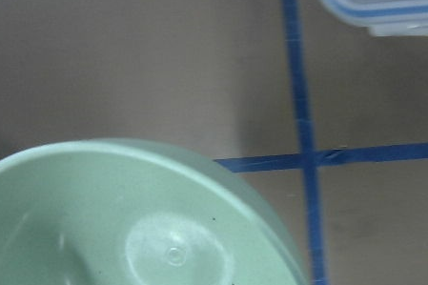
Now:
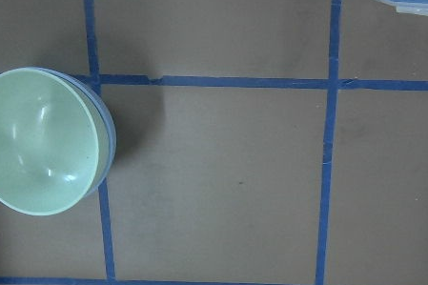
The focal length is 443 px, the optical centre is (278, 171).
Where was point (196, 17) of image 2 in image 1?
[100, 87]
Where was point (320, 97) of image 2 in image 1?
[293, 181]
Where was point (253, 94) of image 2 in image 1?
hidden
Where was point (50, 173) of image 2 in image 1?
out of view
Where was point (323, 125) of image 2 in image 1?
[303, 222]
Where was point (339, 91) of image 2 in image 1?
[321, 168]
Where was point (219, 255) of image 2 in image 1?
out of view
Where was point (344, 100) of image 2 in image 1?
[331, 182]
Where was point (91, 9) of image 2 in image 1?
out of view
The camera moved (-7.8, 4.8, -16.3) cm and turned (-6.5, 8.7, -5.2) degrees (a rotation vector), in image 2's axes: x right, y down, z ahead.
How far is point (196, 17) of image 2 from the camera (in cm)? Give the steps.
In image 1: (100, 87)
Lens distortion: small
Corrected for the turn = (100, 87) rotated by (6.5, -8.7, 5.2) degrees = (21, 4)
Shift in x = 21 − 196 = -175 px
Pixels from centre = 21 − 278 = -257 px
Depth = (focal length × move right − pixels from centre × move ahead) / shift = (443 × (-7.8) − (-257) × (-16.3)) / (-175) = (-3455.4 − 4189.1) / (-175) = -7644.5 / (-175) = 43.7 cm
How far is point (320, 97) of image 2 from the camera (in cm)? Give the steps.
In image 1: (293, 181)
Lens distortion: small
Corrected for the turn = (293, 181) rotated by (6.5, -8.7, 5.2) degrees = (227, 129)
Shift in x = 227 − 320 = -93 px
Pixels from centre = 227 − 278 = -51 px
Depth = (focal length × move right − pixels from centre × move ahead) / shift = (443 × (-7.8) − (-51) × (-16.3)) / (-93) = (-3455.4 − 831.3) / (-93) = -4286.7 / (-93) = 46.1 cm
